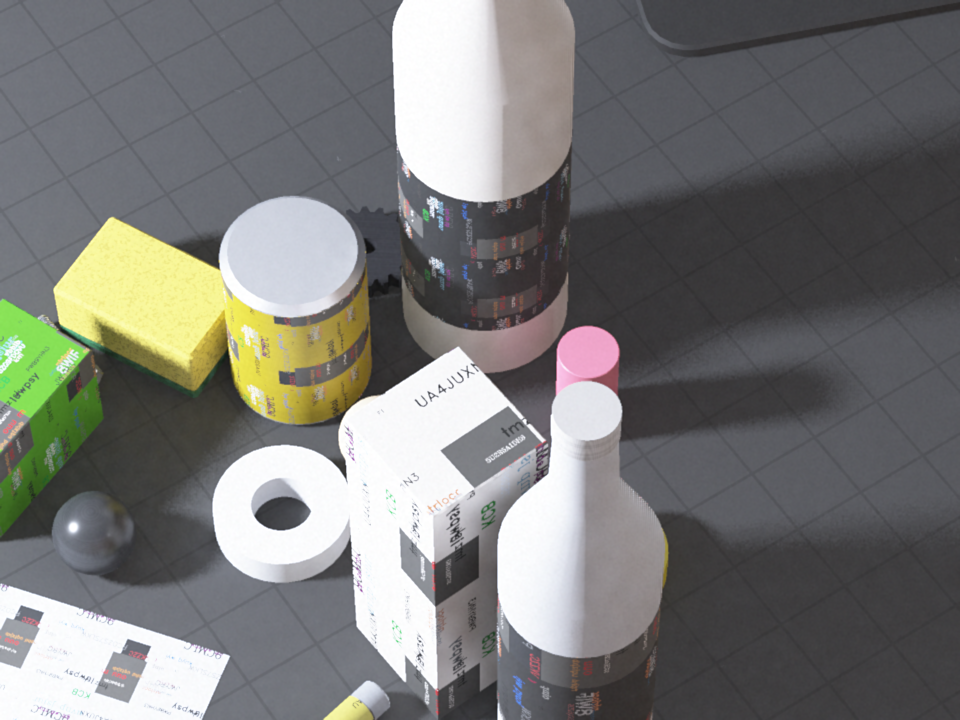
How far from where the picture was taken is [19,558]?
1889 millimetres

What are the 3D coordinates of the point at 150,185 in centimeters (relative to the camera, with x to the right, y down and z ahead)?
(-18.0, -9.5, 201.8)

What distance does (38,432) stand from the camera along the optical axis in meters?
1.872

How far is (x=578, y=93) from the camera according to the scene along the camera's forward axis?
6.729 feet

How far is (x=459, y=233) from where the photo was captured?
72.67 inches

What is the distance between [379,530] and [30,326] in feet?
0.820

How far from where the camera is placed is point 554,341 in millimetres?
1960

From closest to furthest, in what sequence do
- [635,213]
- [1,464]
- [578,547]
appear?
[578,547], [1,464], [635,213]

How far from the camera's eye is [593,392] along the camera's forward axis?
1.585 m

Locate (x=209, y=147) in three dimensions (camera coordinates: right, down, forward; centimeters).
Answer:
(-14.9, -11.7, 203.2)

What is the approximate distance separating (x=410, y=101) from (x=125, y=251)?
0.768 feet

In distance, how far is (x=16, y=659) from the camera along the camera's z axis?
6.090 ft

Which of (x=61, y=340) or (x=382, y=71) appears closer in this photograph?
(x=61, y=340)

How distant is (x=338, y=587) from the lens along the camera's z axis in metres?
1.879

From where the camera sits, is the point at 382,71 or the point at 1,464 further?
the point at 382,71

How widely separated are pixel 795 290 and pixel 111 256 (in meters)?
0.366

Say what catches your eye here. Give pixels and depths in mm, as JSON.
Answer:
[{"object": "box", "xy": [436, 523], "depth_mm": 1678}, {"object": "can", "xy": [296, 309], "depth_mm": 1842}]

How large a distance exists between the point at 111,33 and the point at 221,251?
26.0 cm
